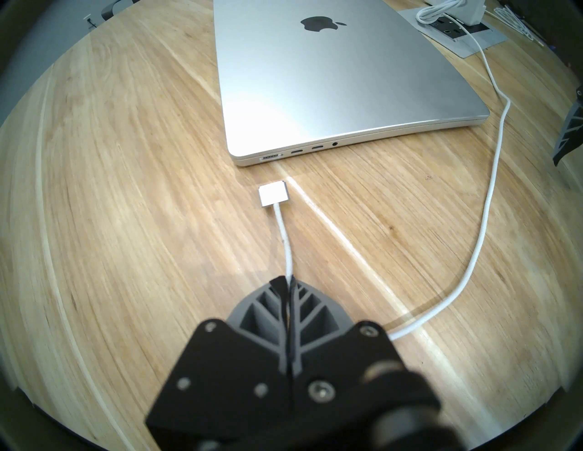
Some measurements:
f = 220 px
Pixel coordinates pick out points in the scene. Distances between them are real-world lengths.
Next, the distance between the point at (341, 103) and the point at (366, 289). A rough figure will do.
13 cm

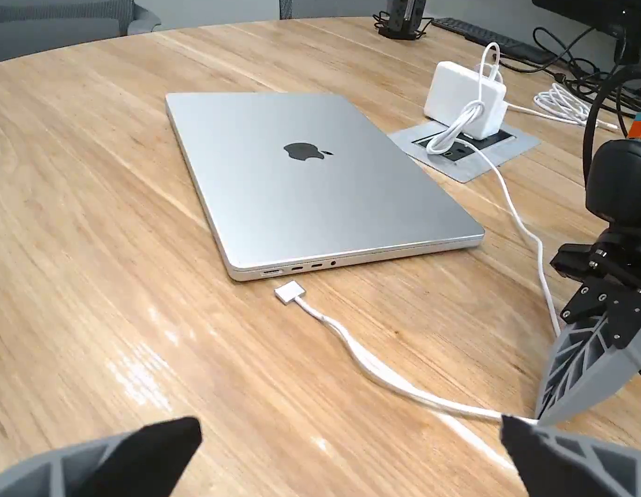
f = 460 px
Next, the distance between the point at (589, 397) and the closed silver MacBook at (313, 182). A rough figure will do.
27 cm

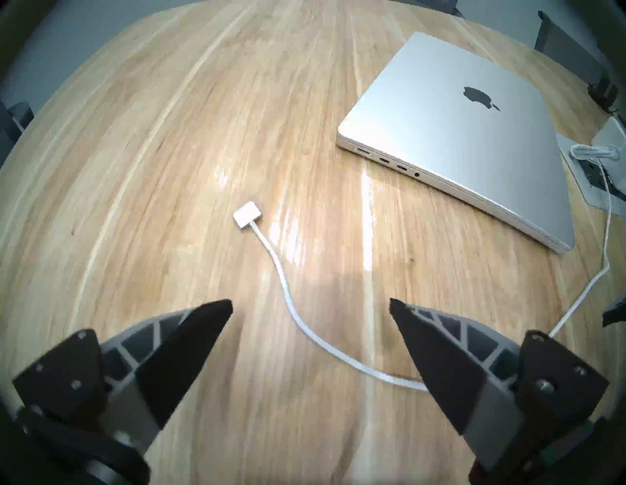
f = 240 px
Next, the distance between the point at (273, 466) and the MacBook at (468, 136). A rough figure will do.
28 cm

